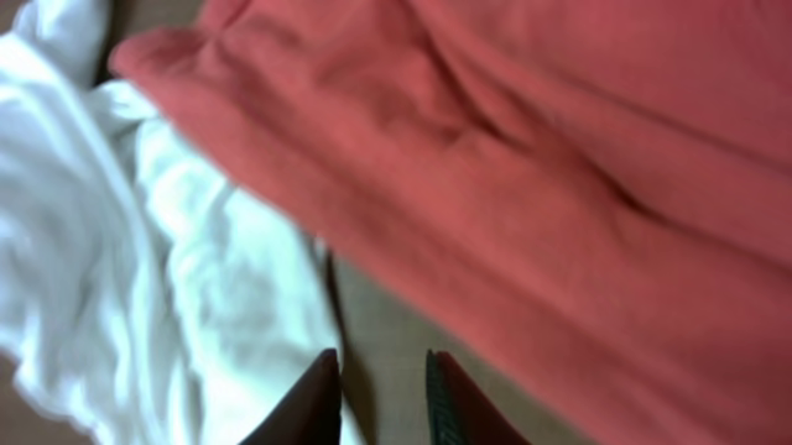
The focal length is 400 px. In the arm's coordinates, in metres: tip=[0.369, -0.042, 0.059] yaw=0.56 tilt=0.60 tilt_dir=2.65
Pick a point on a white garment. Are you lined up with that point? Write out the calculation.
White garment: at (168, 325)
Going straight down, the gripper lands at: (448, 323)
Gap right in the picture ≈ -0.138 m
Gap up in the picture ≈ -0.009 m
Picture right, in the arm's axes = (cos(yaw), sin(yaw)) = (cos(0.56), sin(0.56)) = (0.847, 0.531)
Picture up, in the arm's axes = (-sin(yaw), cos(yaw)) = (-0.531, 0.847)
Move = gap right × picture right + gap up × picture up = -0.138 × (0.847, 0.531) + (-0.009) × (-0.531, 0.847) = (-0.112, -0.081) m
Target = tip + move = (0.369, -0.042) + (-0.112, -0.081) = (0.257, -0.123) m
Length of the move = √((-0.112)² + (-0.081)²) = 0.138 m
Lined up (within 0.02 m)? 0.138 ≥ 0.02, so no
